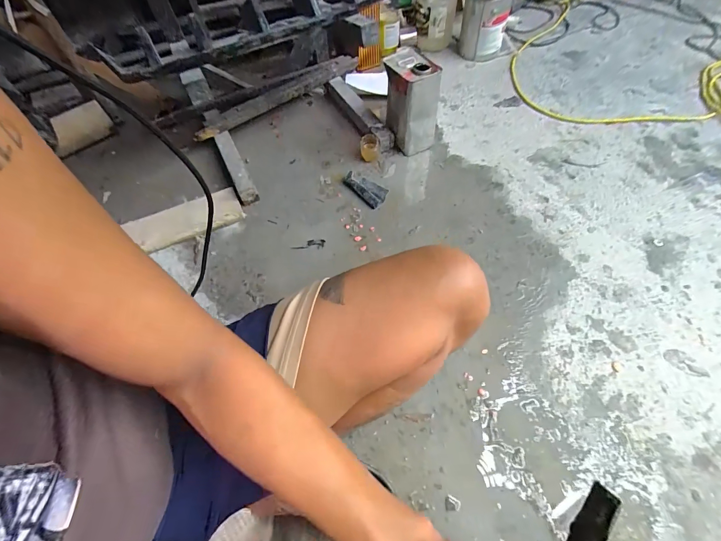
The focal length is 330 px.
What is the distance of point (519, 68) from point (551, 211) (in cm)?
69.1

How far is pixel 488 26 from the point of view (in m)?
1.20

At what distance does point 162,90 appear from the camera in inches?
43.40

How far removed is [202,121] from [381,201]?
0.68 metres

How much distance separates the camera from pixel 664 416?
623 mm

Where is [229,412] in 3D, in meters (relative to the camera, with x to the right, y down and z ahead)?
(-0.105, 0.114, 0.266)

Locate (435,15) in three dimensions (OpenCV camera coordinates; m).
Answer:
(0.280, -0.948, 1.235)

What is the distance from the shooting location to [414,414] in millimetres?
647

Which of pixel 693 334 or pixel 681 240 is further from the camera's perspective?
pixel 681 240

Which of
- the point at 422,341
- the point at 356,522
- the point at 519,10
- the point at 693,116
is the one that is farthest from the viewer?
the point at 519,10

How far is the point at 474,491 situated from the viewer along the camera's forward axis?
58.6 centimetres

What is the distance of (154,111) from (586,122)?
144.3 centimetres

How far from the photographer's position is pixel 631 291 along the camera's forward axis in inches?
29.98

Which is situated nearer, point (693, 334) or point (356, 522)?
point (356, 522)

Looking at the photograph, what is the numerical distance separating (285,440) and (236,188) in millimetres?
832

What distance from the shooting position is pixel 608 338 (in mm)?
707

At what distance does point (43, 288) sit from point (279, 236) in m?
0.75

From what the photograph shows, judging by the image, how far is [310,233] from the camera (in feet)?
2.94

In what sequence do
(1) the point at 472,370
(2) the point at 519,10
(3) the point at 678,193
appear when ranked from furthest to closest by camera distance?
(2) the point at 519,10 → (3) the point at 678,193 → (1) the point at 472,370

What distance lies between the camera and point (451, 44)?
1.35 metres

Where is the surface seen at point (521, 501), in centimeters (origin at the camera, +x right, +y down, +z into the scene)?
(27.8, 39.8, 57.2)

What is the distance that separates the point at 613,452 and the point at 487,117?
991 mm

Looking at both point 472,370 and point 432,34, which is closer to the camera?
point 472,370
